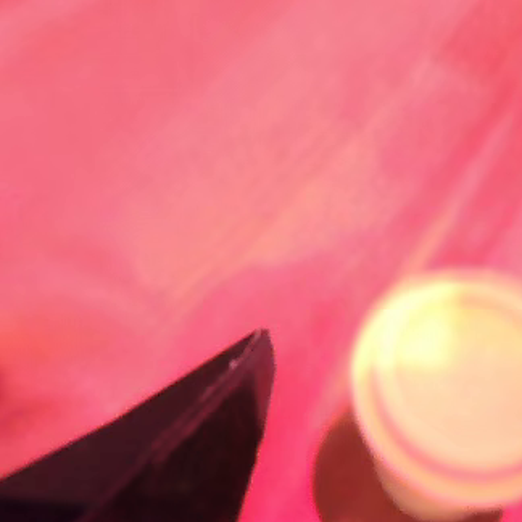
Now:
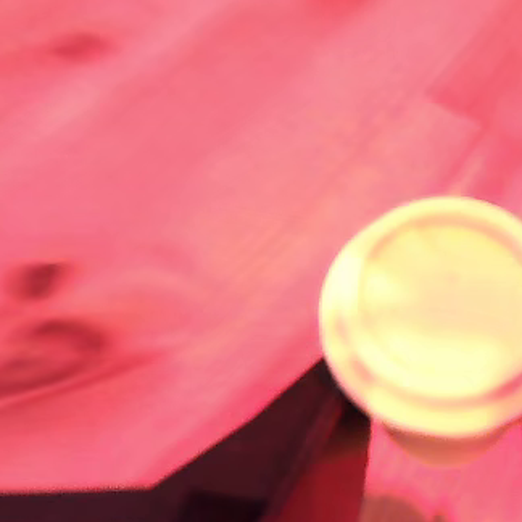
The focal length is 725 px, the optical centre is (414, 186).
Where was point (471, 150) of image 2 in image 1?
[489, 123]
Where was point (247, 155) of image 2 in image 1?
[202, 124]
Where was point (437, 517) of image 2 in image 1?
out of view
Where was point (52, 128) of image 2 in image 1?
out of view
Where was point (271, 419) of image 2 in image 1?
on the gripper
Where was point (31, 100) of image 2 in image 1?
out of view
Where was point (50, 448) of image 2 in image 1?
out of view
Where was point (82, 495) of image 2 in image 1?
on the gripper
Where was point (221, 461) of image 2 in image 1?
on the gripper
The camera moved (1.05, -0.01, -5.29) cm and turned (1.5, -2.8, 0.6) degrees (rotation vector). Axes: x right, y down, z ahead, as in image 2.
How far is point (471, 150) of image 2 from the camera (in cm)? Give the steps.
Same point in image 1: (489, 123)
Lens distortion: small
With the camera's turn undone = (489, 123) rotated by (-1.5, 2.8, -0.6) degrees = (524, 141)
Disparity in x = 524 - 471 = 53 px
Pixels from centre = 524 - 414 = 110 px
Depth = (focal length * move right - pixels from centre * move ahead) / disparity = (725 * 1.05 - 110 * (-5.29)) / 53 = (761.25 - (-581.9)) / 53 = 1343.15 / 53 = 25.3 cm
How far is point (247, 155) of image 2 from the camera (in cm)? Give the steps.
Same point in image 1: (202, 124)
Lens distortion: small
With the camera's turn undone = (202, 124) rotated by (-1.5, 2.8, -0.6) degrees = (240, 146)
Disparity in y = 146 - 155 = -9 px, too small to triangulate
Estimated depth: about 24.0 cm
